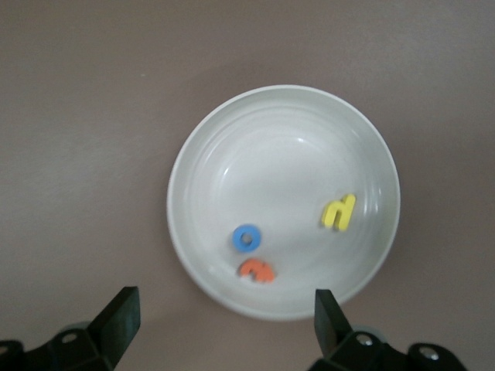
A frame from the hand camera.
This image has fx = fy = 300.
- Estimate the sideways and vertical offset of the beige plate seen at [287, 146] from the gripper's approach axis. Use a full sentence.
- Aligning the claw with the beige plate seen at [287, 146] in the end effector's frame takes 4.6 cm right and 8.3 cm up.
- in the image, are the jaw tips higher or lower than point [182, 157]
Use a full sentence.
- The jaw tips are lower in the image.
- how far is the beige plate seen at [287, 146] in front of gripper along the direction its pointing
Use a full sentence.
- The fingertips would come level with the beige plate seen at [287, 146] after a forward move of 11.4 cm.
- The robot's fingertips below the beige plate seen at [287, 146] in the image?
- Yes.
